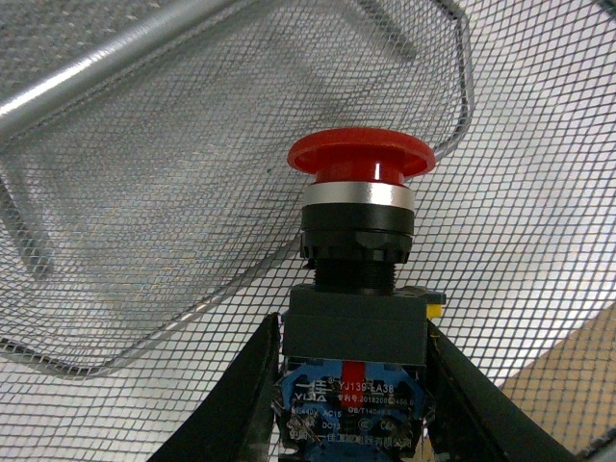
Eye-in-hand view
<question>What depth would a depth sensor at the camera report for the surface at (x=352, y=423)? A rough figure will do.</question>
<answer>82 mm</answer>
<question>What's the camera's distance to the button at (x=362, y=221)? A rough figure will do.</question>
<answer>83 mm</answer>
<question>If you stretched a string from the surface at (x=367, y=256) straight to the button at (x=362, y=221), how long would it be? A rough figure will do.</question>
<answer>8 mm</answer>
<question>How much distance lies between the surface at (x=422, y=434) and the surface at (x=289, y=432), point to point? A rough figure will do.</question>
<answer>29 mm</answer>
